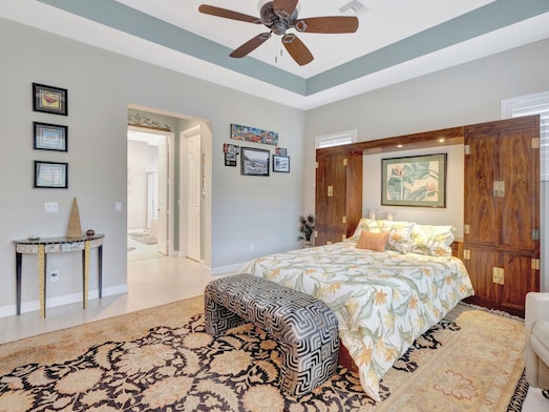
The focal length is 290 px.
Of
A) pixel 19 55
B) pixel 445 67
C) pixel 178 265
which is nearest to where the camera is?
pixel 19 55

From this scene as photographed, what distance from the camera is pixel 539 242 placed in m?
2.91

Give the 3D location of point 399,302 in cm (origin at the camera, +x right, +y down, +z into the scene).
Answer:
(102, 78, 233)

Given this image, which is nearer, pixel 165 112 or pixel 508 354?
pixel 508 354

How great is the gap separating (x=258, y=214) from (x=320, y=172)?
1353 millimetres

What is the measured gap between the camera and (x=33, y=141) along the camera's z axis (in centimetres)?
328

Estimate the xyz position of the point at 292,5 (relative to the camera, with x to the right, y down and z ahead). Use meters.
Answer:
(0.14, -1.57, 2.28)

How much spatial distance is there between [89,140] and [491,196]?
188 inches

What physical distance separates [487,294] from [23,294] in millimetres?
5173

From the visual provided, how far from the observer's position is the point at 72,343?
8.55ft

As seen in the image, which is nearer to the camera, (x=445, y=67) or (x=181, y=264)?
(x=445, y=67)

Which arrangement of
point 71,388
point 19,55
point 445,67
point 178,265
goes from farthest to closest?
point 178,265 > point 445,67 > point 19,55 > point 71,388

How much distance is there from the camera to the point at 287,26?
8.63 ft

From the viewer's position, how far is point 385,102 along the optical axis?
4.58m

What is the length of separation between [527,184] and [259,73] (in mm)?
3758

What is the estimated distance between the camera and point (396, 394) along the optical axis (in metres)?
1.88

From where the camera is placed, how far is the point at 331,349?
2.02m

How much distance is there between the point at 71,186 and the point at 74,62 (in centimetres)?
144

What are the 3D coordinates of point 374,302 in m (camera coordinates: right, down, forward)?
(0.75, 0.72, 2.15)

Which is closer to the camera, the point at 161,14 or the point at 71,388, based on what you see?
the point at 71,388

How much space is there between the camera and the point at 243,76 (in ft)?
14.3

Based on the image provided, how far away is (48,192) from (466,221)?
4865 millimetres

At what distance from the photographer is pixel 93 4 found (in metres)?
3.07
